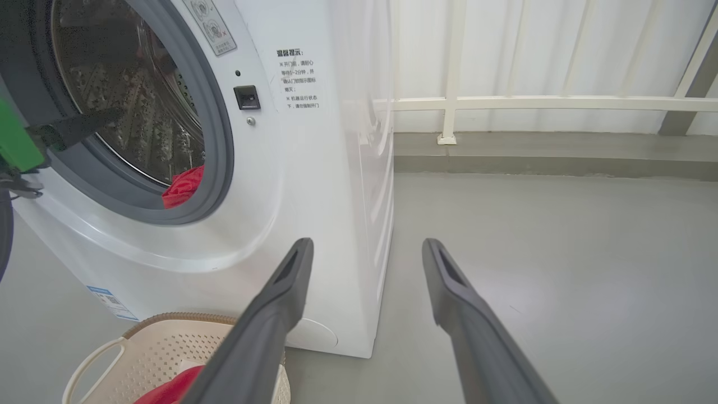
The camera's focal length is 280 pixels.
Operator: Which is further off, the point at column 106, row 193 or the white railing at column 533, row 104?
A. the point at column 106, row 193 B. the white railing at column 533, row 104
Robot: B
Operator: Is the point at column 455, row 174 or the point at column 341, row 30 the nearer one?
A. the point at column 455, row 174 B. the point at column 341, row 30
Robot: B
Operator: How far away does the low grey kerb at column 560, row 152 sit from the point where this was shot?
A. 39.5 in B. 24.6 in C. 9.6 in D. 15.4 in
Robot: A
